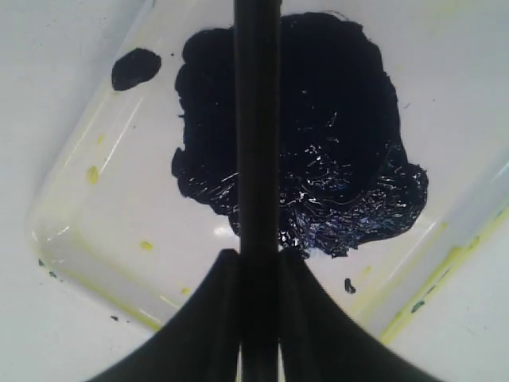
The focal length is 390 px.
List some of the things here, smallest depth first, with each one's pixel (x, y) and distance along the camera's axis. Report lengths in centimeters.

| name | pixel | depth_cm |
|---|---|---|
| black paint puddle | [138, 66] | 18.6 |
| black paint puddle | [347, 181] | 19.7 |
| white plastic tray | [110, 217] | 21.3 |

